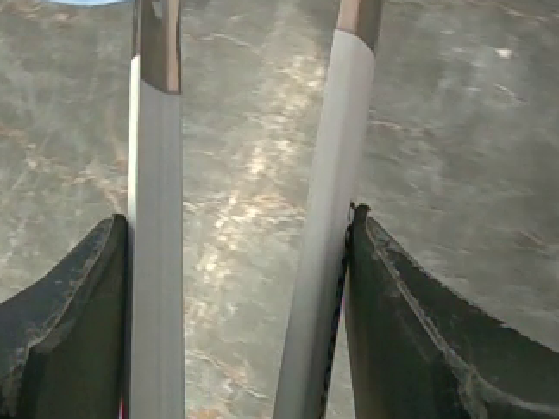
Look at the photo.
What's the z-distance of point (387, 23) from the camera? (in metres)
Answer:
The camera is 0.220 m from point (387, 23).
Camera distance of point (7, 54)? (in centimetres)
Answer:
Its depth is about 27.3 cm.
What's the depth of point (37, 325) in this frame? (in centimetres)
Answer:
9.1 cm.
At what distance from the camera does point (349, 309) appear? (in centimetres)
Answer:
Point (349, 309) sits about 13.9 cm away.
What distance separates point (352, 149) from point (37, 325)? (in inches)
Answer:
Roughly 2.9 in in a straight line.
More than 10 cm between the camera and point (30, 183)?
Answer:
yes
